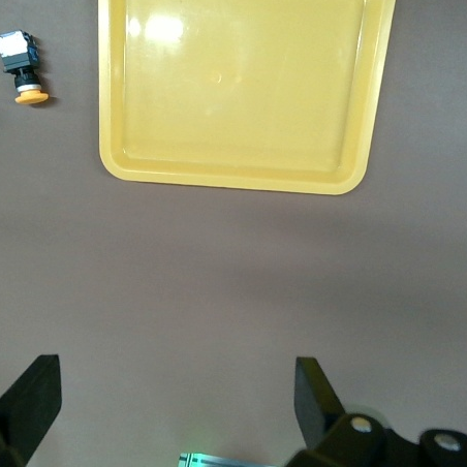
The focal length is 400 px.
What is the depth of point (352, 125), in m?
0.50
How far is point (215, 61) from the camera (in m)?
0.49
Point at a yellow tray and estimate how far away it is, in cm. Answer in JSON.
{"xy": [241, 76], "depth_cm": 49.6}
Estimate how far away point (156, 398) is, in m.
0.63
